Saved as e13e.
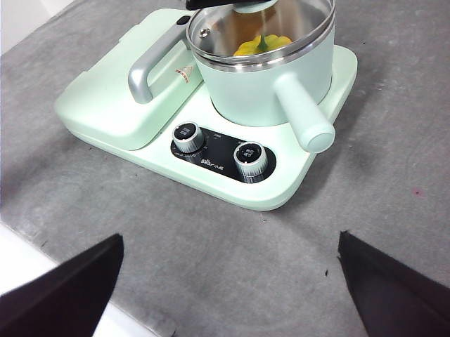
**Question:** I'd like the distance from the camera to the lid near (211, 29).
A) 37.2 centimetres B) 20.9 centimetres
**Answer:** A

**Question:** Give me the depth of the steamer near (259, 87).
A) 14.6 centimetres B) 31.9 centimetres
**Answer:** B

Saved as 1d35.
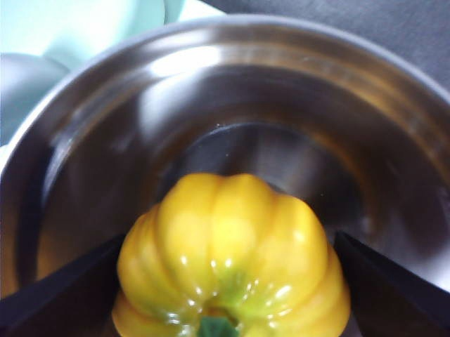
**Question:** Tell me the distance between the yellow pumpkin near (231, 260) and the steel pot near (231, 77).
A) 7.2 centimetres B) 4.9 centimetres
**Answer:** A

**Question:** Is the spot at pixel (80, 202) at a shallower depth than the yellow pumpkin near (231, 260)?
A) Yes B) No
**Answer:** B

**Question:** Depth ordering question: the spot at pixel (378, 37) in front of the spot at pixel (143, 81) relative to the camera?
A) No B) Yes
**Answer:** A

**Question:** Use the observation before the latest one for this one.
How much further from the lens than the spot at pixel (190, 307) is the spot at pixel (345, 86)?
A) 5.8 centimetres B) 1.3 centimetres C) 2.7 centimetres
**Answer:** A

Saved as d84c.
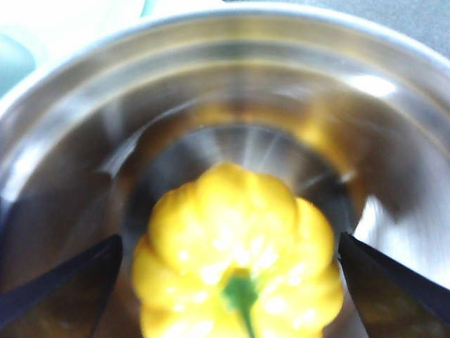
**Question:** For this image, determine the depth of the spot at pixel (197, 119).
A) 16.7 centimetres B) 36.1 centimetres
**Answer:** A

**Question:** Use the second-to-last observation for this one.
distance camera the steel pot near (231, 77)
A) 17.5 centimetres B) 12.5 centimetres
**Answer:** B

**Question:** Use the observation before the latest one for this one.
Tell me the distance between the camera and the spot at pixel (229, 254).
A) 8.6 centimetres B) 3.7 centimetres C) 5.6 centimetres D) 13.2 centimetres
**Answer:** A

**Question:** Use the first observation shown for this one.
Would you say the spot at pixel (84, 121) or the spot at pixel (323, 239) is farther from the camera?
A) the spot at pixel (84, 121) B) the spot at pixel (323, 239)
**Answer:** A

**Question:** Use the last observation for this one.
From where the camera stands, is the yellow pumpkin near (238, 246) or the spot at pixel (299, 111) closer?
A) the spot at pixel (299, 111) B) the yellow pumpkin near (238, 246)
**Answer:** B

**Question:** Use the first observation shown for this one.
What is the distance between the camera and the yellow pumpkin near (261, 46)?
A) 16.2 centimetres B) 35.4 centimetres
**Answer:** B

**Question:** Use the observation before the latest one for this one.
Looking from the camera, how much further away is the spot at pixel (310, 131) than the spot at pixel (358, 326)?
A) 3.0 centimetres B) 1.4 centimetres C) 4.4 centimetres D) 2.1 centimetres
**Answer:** C

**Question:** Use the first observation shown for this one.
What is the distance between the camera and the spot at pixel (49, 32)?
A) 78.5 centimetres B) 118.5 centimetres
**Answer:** A

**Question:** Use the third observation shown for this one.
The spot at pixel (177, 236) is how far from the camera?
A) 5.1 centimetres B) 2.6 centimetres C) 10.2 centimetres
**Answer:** C

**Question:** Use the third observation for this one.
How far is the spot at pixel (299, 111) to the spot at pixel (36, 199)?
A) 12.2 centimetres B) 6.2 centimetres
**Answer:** A

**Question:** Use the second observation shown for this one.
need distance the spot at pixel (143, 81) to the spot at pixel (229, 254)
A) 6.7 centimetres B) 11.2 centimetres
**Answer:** A

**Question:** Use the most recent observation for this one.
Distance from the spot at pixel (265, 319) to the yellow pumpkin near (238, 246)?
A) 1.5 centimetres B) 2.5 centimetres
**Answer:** B

